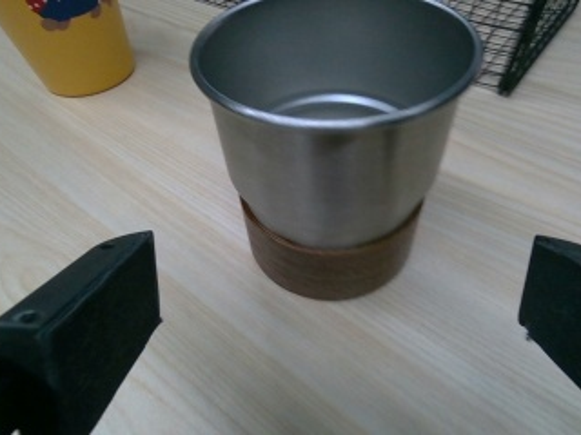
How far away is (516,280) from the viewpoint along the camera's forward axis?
0.149 meters

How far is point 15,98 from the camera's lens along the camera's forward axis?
25.8cm

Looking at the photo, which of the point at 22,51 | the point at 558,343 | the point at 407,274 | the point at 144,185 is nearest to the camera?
the point at 558,343

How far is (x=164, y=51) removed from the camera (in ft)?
0.940

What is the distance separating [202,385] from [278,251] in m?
0.051

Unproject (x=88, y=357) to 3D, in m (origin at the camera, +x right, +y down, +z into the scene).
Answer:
(-0.033, 0.023, 0.065)

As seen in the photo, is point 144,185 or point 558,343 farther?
point 144,185

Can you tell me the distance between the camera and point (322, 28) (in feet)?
0.454

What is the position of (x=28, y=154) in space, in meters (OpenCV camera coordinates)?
(-0.144, -0.034, 0.219)

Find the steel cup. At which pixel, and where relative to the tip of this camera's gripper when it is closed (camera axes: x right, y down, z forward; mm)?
[333,136], offset (-2, -24, -26)

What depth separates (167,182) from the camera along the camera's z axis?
0.197 meters

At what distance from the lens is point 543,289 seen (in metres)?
0.079

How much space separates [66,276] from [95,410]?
24 millimetres

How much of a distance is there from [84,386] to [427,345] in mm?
108

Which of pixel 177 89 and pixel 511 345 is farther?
pixel 177 89

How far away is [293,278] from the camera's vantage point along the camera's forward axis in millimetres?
144

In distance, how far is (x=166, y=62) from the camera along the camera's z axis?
27.6cm

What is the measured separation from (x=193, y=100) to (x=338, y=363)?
18.0 cm
